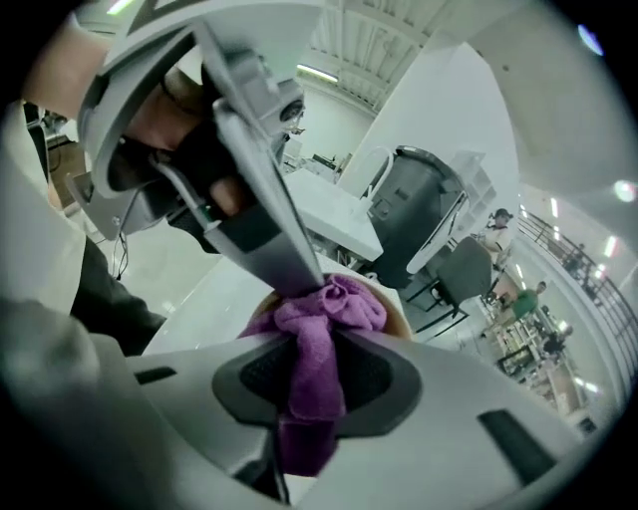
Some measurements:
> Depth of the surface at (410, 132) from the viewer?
about 94.7 cm
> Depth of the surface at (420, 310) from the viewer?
about 126.1 cm
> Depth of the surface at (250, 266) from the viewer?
about 6.2 cm
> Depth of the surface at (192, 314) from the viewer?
about 14.9 cm
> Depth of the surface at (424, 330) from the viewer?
about 97.9 cm
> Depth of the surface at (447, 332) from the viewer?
about 120.0 cm
